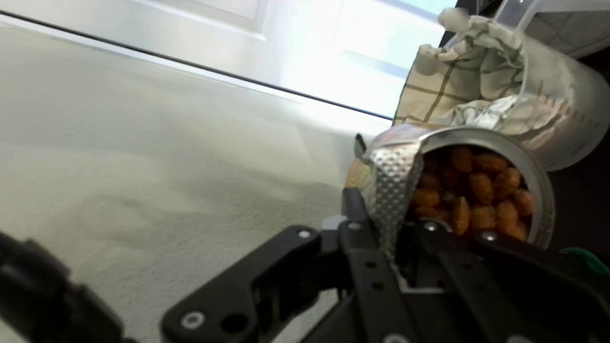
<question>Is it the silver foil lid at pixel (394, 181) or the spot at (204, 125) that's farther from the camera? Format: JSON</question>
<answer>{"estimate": "spot at (204, 125)"}</answer>
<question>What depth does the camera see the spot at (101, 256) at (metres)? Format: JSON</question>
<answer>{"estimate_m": 0.258}</answer>
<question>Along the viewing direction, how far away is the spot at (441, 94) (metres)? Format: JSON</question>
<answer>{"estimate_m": 0.362}</answer>
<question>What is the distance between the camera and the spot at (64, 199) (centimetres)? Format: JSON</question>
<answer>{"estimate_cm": 30.0}</answer>
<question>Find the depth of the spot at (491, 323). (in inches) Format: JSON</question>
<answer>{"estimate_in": 2.9}</answer>
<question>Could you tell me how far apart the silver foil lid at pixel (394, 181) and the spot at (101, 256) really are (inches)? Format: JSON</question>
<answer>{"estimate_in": 9.0}</answer>
